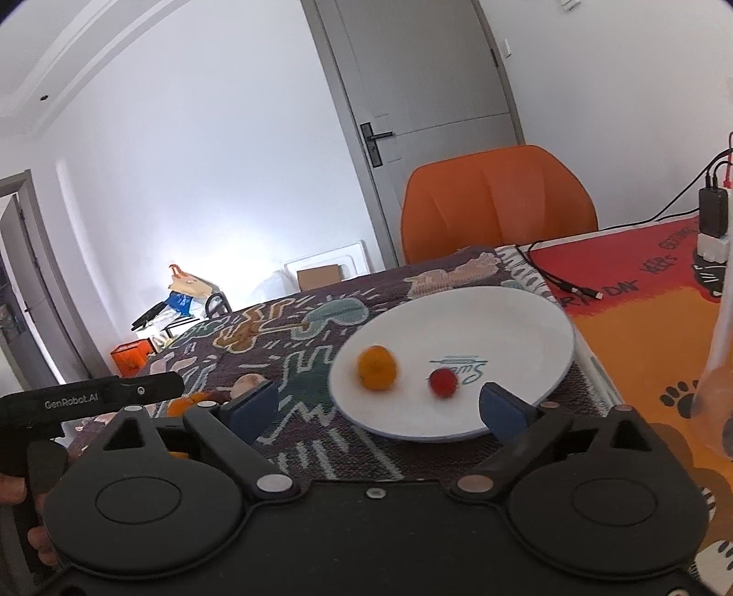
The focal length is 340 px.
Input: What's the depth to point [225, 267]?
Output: 1.93m
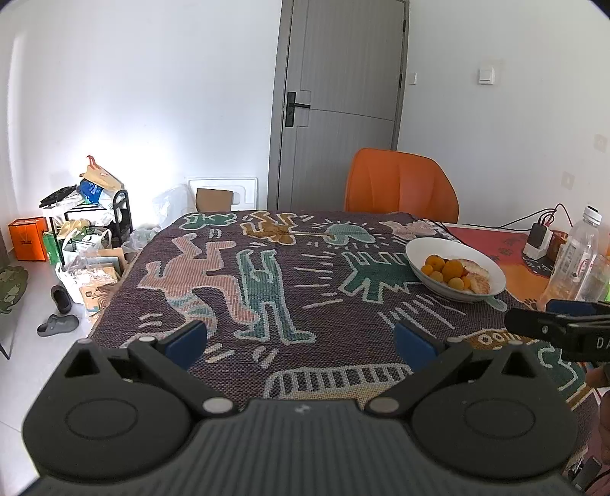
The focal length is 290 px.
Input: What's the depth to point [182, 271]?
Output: 0.43m
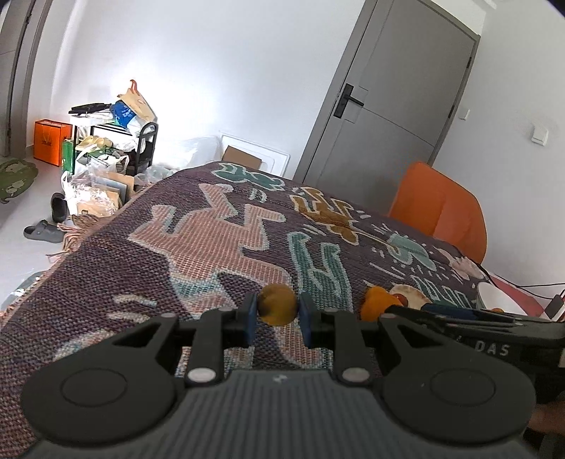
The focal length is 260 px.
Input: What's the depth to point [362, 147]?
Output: 1.61m
